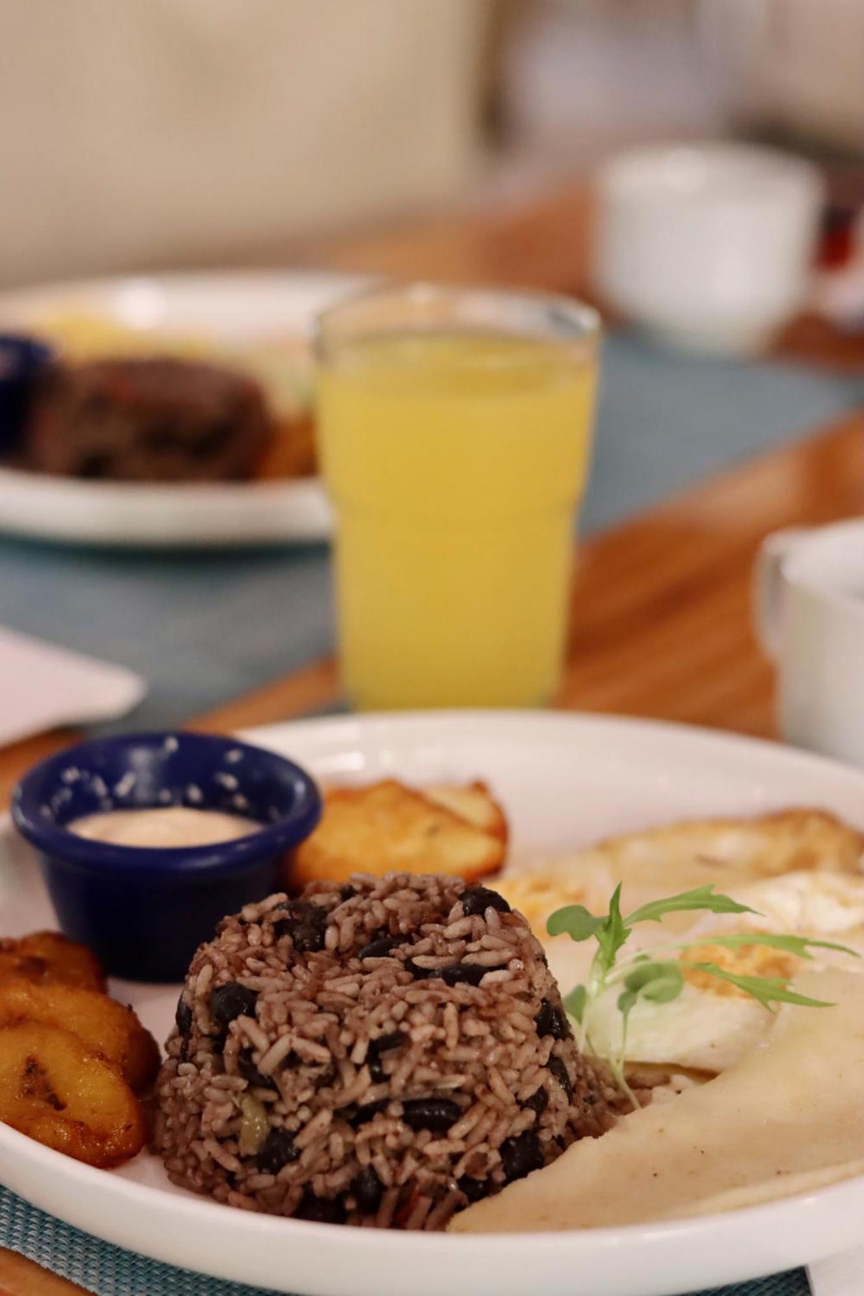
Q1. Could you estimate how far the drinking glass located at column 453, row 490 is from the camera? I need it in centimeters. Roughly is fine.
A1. 70

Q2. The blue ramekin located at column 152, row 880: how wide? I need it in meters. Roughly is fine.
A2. 0.07

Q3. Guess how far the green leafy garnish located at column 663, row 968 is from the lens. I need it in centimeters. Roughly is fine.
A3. 55

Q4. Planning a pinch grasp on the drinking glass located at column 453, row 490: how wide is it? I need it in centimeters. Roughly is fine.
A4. 7

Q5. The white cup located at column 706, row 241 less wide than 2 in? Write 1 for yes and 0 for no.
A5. 0

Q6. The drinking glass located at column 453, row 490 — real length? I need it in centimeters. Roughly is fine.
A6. 12

